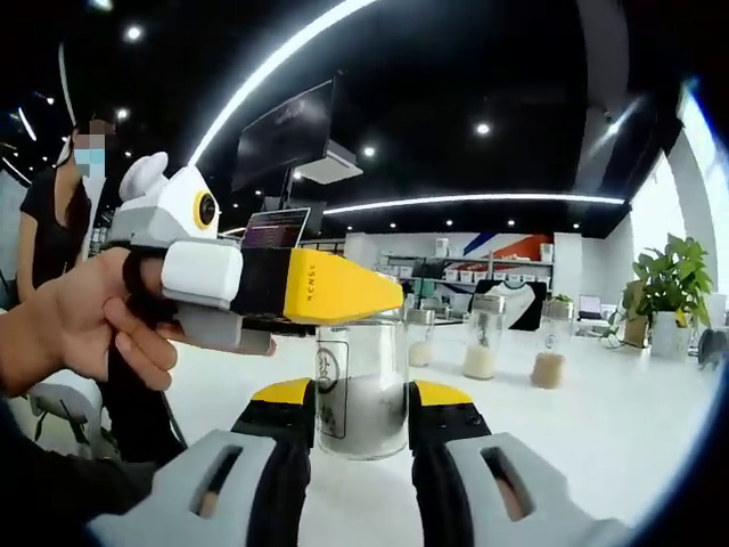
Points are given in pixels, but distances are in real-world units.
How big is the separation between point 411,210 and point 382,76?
11.950ft

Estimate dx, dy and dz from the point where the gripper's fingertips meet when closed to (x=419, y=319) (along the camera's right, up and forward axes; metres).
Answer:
(0.075, -0.015, 0.223)

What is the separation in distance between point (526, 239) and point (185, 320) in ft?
18.74

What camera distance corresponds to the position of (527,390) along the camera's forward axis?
23.7 centimetres

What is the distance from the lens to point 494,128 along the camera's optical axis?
7.591 feet

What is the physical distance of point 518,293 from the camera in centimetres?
107.0

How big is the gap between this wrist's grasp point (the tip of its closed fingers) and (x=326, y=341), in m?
0.05

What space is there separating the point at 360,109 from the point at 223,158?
2862 mm

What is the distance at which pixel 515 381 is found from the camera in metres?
0.28

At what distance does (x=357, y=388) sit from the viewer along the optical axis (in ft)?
0.29

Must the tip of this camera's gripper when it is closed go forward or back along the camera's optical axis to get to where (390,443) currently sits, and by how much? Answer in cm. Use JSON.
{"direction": "back", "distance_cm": 4.3}

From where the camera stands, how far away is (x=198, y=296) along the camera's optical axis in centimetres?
7.1

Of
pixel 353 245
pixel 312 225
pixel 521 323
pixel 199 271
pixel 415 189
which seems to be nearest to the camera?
pixel 199 271

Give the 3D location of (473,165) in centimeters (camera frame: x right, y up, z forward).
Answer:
(177.9, 171.6, 328.9)

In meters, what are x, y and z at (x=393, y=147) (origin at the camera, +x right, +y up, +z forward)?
(0.482, 1.919, 3.314)

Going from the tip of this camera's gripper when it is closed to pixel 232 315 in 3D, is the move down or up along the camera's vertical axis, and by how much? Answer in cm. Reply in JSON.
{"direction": "up", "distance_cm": 3.9}

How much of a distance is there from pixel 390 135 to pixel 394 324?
3568mm

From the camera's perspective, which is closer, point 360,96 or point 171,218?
point 171,218

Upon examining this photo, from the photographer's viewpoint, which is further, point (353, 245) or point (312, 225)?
point (353, 245)

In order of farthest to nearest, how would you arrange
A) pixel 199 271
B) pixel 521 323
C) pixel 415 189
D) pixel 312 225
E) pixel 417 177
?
pixel 415 189 > pixel 417 177 > pixel 312 225 > pixel 521 323 > pixel 199 271

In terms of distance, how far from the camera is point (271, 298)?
80 millimetres

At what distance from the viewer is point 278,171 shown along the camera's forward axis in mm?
795

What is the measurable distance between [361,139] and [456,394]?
3.78 m

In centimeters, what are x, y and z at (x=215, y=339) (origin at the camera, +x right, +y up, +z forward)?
(-6.0, -2.7, 8.3)

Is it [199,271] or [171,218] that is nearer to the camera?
[199,271]

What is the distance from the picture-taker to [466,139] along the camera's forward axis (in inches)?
107.71

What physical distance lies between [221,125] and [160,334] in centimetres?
321.4
